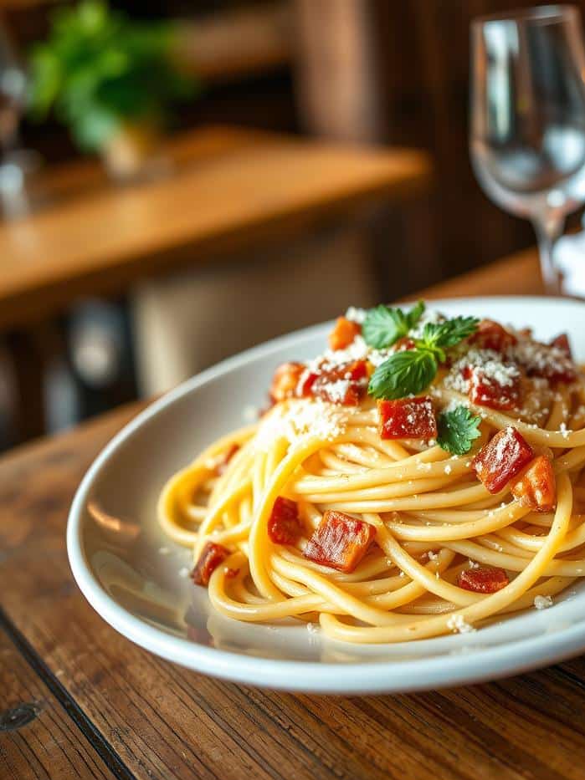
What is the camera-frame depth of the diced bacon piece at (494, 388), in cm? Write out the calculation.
Opposite edges: (463, 375), (520, 393)
Actual size across the view ≈ 2.0 cm
Size in pixels = √((520 - 463)² + (393 - 375)²) = 60 px
Focal length ≈ 1340 px
Depth = focal length × actual size / size in pixels = 1340 × 2.0 / 60 = 44.7 cm
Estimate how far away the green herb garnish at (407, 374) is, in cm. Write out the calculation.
Opposite edges: (369, 380), (438, 368)
Actual size across the view ≈ 2.3 cm
Size in pixels = √((438 - 369)² + (380 - 368)²) = 70 px
Depth = focal length × actual size / size in pixels = 1340 × 2.3 / 70 = 44.0 cm
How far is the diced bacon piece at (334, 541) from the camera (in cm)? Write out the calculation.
Opposite edges: (353, 516), (323, 566)
Actual size across the view ≈ 1.9 cm
Size in pixels = √((353 - 323)² + (566 - 516)²) = 58 px
Depth = focal length × actual size / size in pixels = 1340 × 1.9 / 58 = 43.9 cm
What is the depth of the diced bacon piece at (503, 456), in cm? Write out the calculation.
Opposite edges: (479, 480), (524, 439)
Actual size across the view ≈ 2.0 cm
Size in pixels = √((524 - 479)² + (480 - 439)²) = 61 px
Depth = focal length × actual size / size in pixels = 1340 × 2.0 / 61 = 43.9 cm
